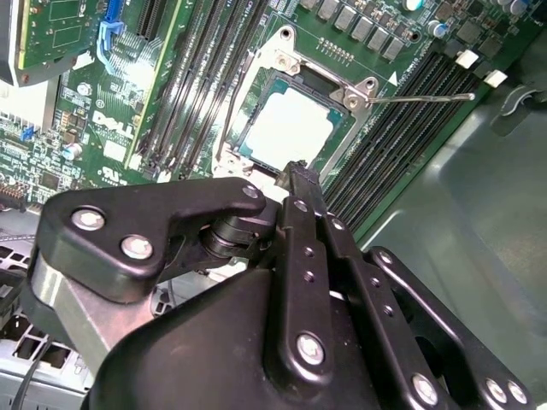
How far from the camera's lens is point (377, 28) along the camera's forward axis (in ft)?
0.577

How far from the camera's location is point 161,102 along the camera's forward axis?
0.200m

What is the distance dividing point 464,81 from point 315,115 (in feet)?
0.283

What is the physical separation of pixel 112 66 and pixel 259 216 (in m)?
0.144

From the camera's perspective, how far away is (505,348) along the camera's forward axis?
0.132 meters

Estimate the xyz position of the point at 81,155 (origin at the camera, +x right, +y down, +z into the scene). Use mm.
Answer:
(-129, -31, 227)

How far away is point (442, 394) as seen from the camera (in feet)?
0.225

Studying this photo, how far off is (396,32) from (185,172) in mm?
149

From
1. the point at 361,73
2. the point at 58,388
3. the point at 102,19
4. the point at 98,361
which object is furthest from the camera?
the point at 58,388

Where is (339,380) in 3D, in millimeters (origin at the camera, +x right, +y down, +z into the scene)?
(14, 37, 70)

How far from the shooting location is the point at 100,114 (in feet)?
0.692

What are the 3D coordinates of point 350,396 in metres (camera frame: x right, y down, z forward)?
(0.016, 0.039, 0.068)

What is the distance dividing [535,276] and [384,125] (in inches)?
4.38

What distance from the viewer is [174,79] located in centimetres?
19.3

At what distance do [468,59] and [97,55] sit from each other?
0.200 metres

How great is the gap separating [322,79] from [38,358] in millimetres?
264

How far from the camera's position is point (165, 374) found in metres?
0.054

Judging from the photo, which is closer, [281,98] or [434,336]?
[434,336]

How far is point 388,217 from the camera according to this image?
0.787 ft

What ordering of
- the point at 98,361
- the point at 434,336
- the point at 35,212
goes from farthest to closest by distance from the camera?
the point at 35,212 > the point at 434,336 > the point at 98,361

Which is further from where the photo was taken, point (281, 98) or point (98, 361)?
point (281, 98)

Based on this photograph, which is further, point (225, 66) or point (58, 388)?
point (58, 388)

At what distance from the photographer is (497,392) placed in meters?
0.082
